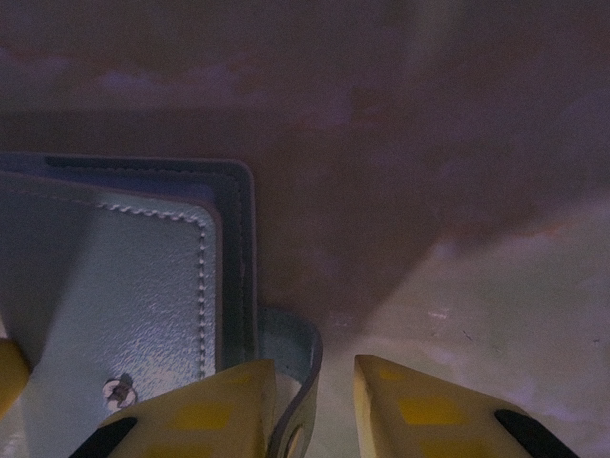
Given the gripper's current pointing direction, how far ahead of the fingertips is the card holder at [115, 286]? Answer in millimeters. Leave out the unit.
9

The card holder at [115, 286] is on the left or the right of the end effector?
left

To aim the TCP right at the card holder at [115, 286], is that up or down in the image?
up

